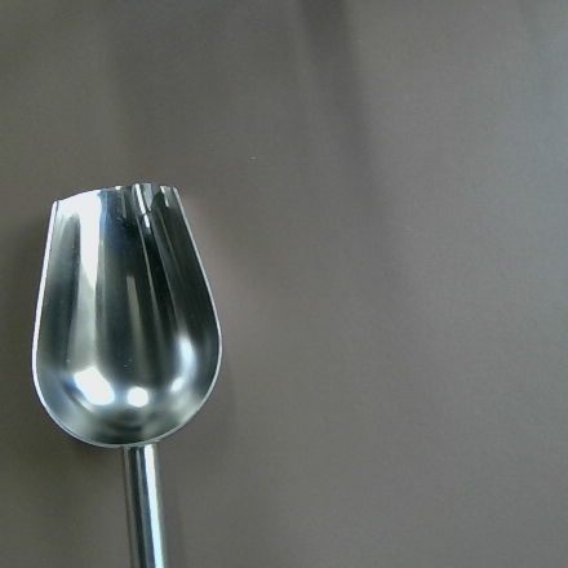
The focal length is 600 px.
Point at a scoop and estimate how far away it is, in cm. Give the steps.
Location: (125, 341)
Opposite edges: (38, 391), (200, 406)
Span in pixels = √((200 − 38)² + (406 − 391)²) = 163 px
Physical span ≈ 8.2 cm
Depth = focal length × physical span ÷ span in pixels = 600 × 8.2 ÷ 163 = 30.2 cm
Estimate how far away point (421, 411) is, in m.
0.331
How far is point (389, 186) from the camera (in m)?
0.339
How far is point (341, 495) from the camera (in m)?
0.331
